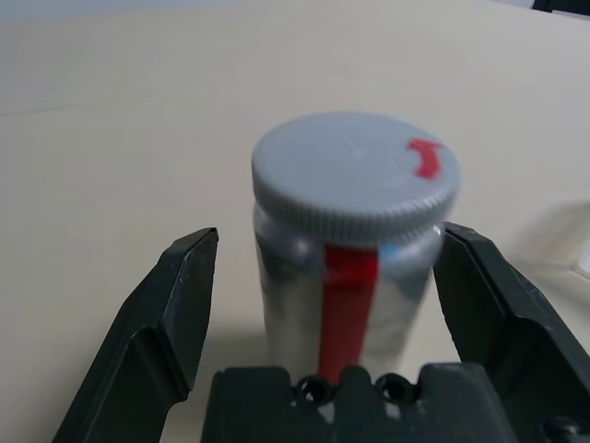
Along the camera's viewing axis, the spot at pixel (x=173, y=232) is 24.0 cm out.
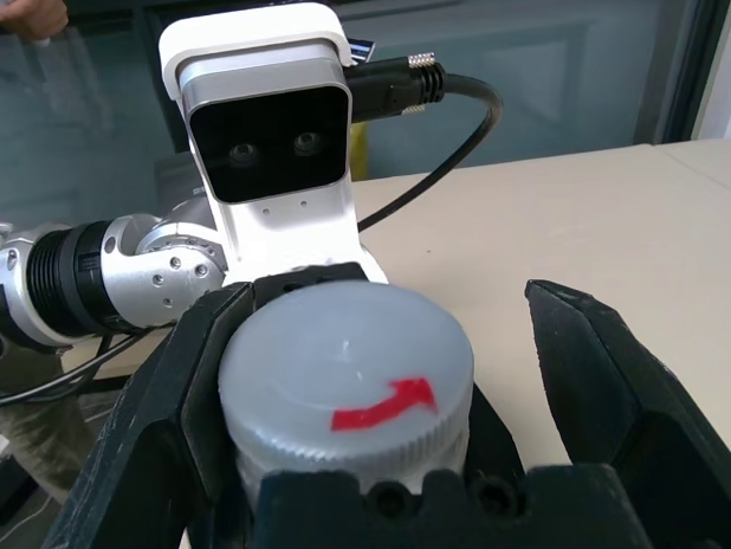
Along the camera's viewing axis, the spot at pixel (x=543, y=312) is 11.6 cm out.
